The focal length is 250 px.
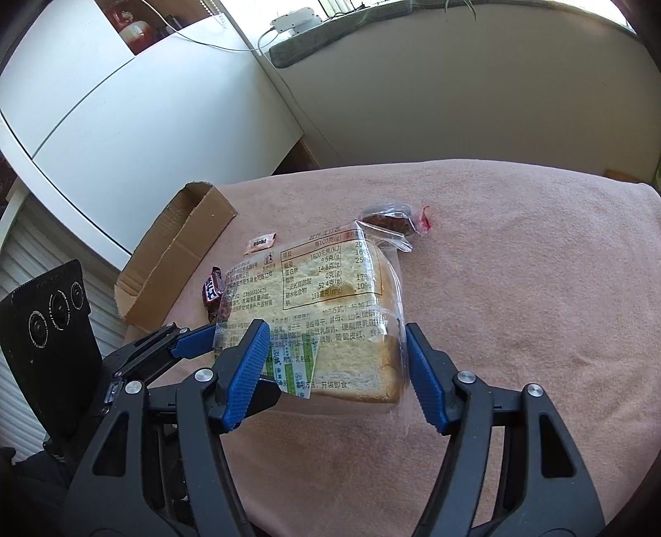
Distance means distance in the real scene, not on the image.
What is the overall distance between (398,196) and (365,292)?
0.609ft

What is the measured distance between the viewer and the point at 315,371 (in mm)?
99

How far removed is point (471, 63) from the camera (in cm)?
36.0

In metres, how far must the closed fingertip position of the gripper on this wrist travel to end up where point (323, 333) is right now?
0.03

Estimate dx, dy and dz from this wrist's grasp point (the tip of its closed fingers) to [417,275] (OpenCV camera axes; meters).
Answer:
(0.069, -0.025, 0.071)

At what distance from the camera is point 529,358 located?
12.3 cm

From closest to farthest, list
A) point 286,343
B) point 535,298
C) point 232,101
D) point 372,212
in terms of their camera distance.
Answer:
point 286,343
point 535,298
point 372,212
point 232,101

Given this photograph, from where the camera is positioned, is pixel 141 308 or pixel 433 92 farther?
pixel 433 92

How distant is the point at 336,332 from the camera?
10.1 cm

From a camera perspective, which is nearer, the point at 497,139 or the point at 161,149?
the point at 161,149

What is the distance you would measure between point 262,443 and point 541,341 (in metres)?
0.23

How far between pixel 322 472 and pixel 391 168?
1.031 ft

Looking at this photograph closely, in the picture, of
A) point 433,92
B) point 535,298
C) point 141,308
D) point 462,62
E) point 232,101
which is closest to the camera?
point 535,298

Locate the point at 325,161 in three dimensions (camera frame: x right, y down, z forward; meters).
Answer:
(-0.021, -0.345, 0.834)

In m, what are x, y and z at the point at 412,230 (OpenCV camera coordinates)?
(0.070, -0.026, 0.213)

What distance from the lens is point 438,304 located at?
178 mm

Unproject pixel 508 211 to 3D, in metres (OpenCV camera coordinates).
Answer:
(0.158, -0.044, 0.185)

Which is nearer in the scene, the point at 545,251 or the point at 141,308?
the point at 545,251

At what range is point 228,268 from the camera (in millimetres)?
318

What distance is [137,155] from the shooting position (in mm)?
377

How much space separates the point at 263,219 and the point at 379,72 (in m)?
0.47

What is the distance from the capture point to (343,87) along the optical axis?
0.55 metres

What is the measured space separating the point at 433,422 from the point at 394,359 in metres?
0.03

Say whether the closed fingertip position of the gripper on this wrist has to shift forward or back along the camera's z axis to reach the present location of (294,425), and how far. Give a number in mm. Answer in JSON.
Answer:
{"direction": "forward", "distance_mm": 39}

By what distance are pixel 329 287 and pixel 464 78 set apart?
1.922ft

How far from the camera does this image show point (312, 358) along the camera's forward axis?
102 mm

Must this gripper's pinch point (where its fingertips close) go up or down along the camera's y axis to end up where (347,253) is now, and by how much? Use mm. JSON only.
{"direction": "up", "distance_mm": 40}
